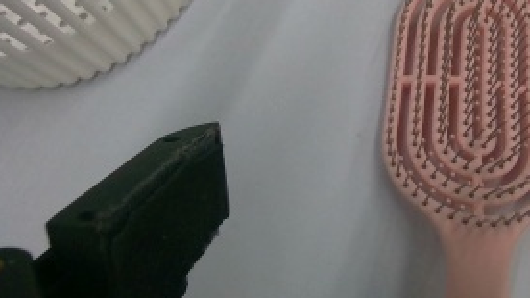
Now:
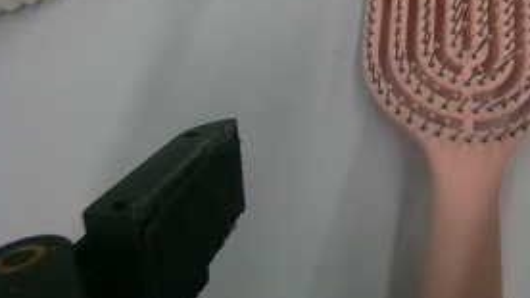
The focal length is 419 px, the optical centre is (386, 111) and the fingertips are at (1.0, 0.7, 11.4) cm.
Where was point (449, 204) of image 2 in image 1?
[460, 282]
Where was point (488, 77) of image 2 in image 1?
[497, 166]
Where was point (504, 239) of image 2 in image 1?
out of view
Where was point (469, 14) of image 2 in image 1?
[480, 108]
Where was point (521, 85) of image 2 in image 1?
[526, 175]
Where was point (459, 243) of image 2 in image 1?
out of view
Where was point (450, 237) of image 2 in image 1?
out of view
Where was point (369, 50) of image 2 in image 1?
[389, 136]
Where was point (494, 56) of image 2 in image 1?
[502, 147]
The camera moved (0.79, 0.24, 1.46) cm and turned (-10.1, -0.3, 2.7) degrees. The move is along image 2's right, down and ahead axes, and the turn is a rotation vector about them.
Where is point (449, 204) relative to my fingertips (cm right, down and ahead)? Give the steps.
Same point in image 1: (460, 282)
Lens distortion: small, but there's too little parallax to triangulate reliably
Estimated depth ≈ 12.4 cm
Right of the camera = (x - centre x) · depth / focal length = (449 - 386) · 12.4 / 419 = 1.9 cm
Down from the camera = (y - centre y) · depth / focal length = (204 - 111) · 12.4 / 419 = 2.8 cm
From the fingertips = (right, down, depth) - fingertips = (1.9, 2.8, 12.4) - (1.0, 0.7, 11.4) = (0.9, 2.1, 1.0) cm
Would the fingertips close on that exact spot? no
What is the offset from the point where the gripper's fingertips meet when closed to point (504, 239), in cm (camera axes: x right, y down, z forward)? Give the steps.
Same point in image 1: out of view, so can't triangulate
Estimated depth ≈ 14.5 cm
Right of the camera = (x - centre x) · depth / focal length = (504 - 386) · 14.5 / 419 = 4.1 cm
Down from the camera = (y - centre y) · depth / focal length = (239 - 111) · 14.5 / 419 = 4.4 cm
From the fingertips = (right, down, depth) - fingertips = (4.1, 4.4, 14.5) - (1.0, 0.7, 11.4) = (3.1, 3.7, 3.1) cm
Would the fingertips close on that exact spot? no
